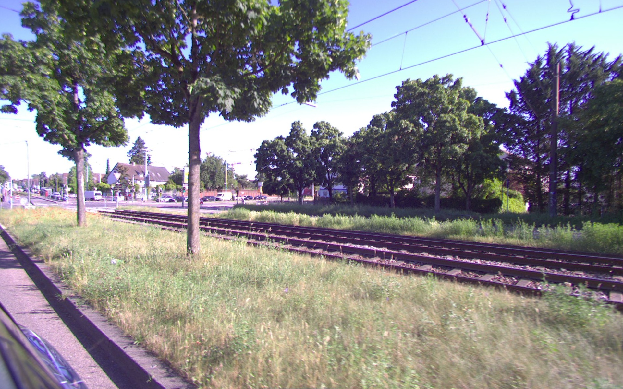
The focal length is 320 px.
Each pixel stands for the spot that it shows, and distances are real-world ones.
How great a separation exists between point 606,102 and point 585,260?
18.9 metres

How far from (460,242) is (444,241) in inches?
20.8

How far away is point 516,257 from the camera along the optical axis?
781 cm

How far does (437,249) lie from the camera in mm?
9125

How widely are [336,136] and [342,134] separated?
170cm

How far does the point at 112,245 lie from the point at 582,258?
39.5 feet

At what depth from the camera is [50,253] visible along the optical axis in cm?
734

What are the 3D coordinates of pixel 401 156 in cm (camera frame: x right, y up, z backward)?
(792, 300, -2691)

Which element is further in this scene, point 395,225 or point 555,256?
point 395,225

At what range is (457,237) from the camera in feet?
36.5

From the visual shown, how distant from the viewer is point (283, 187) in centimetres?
5797

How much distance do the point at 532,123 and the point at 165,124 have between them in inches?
1431

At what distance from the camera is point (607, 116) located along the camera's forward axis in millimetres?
21341

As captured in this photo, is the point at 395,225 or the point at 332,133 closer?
the point at 395,225

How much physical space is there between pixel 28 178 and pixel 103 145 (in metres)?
19.8

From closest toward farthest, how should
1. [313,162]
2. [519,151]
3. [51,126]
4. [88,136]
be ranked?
1. [88,136]
2. [51,126]
3. [519,151]
4. [313,162]

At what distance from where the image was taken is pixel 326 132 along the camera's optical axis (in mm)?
49562

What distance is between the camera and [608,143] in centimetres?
2160

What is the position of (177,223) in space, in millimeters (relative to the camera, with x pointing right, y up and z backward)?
(-8016, -1828, -20132)

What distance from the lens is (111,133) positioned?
13.7 metres

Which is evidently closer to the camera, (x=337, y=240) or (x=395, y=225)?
(x=337, y=240)

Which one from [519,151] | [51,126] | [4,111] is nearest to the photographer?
[4,111]

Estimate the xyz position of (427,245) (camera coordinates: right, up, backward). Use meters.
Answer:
(3.99, -1.67, -10.68)
